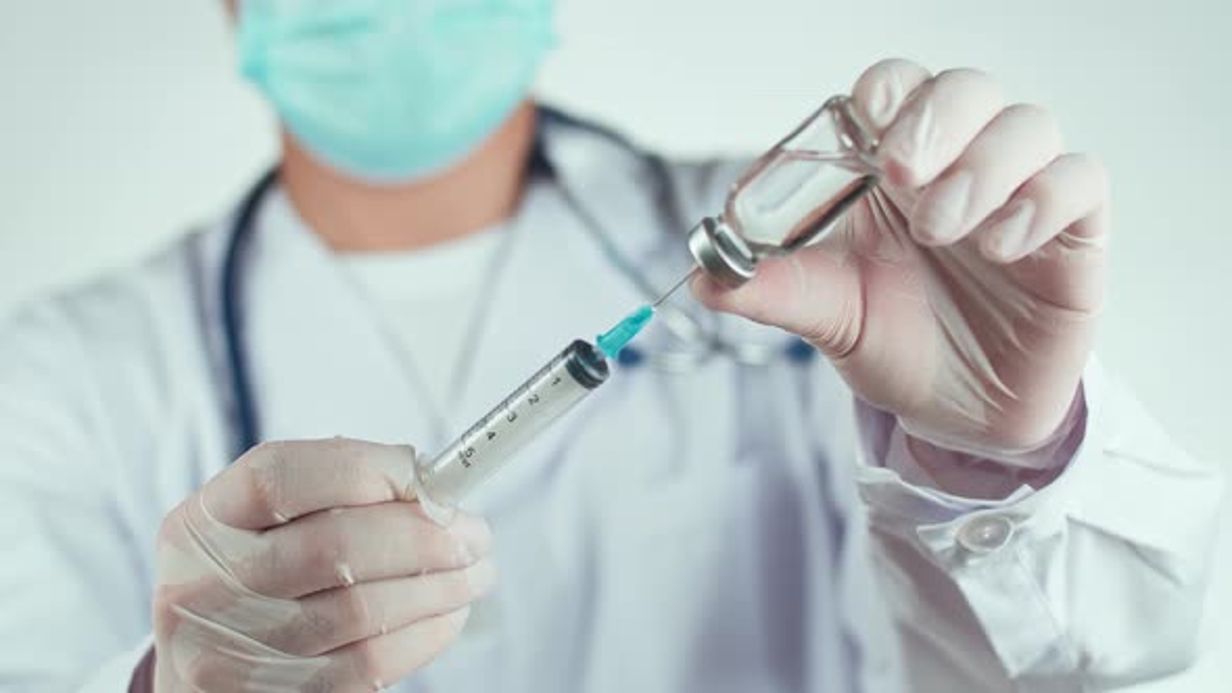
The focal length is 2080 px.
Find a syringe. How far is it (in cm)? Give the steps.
Pixel: (518, 418)
Opposite edges: (420, 502), (652, 307)
Size in the image = sqrt((652 - 420)^2 + (502 - 307)^2) = 303 px
True size: about 9.3 cm
Distance from the camera = focal length * true size / size in the image = 2080 * 9.3 / 303 = 63.8 cm
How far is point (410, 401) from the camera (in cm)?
88.6
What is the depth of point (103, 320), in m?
0.911
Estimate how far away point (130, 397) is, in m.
0.887
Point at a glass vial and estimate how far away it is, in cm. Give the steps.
Pixel: (790, 195)
Opposite edges: (704, 270), (865, 126)
Size in the image = sqrt((865 - 704)^2 + (270 - 126)^2) = 216 px
True size: about 6.2 cm
Distance from the camera = focal length * true size / size in the image = 2080 * 6.2 / 216 = 59.7 cm
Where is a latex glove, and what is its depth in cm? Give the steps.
Pixel: (953, 266)
Opposite edges: (949, 445), (961, 69)
Size in the image = sqrt((961 - 949)^2 + (445 - 69)^2) = 376 px
True size: about 11.7 cm
Distance from the camera = focal length * true size / size in the image = 2080 * 11.7 / 376 = 64.7 cm
